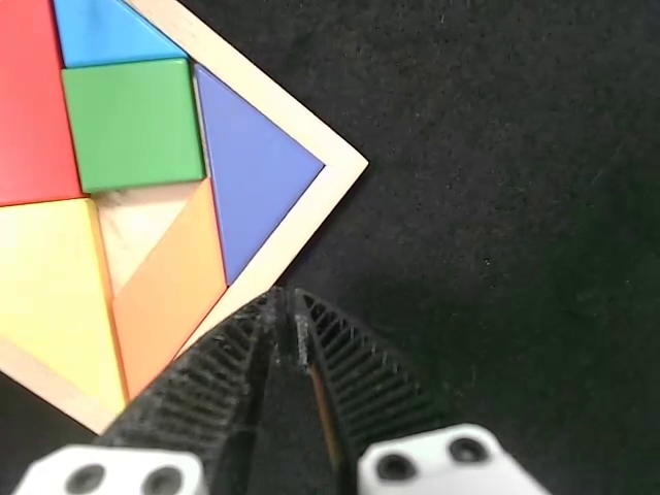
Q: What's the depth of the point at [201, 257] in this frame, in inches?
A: The camera is 5.9 in from the point at [201, 257].
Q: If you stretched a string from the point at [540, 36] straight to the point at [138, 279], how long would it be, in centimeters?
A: Somewhere around 15.1 cm.
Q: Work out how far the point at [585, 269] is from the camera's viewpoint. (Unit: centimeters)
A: Roughly 16.2 cm.
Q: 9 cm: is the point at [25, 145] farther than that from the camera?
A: Yes.
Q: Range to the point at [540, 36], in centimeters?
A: The depth is 15.2 cm.
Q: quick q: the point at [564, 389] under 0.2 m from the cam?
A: Yes.
